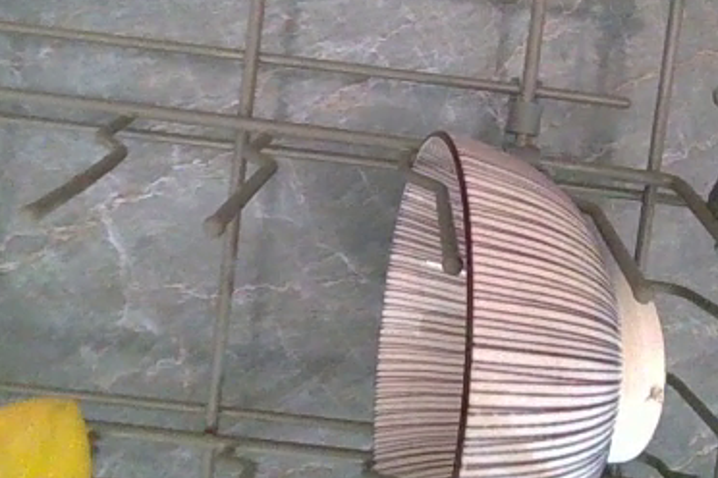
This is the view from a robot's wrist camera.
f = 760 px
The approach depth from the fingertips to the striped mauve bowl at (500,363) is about 1.6 inches.
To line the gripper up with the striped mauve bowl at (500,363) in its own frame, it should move 0.5 inches right and 1.0 inches down.
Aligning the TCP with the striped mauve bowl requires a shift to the right.
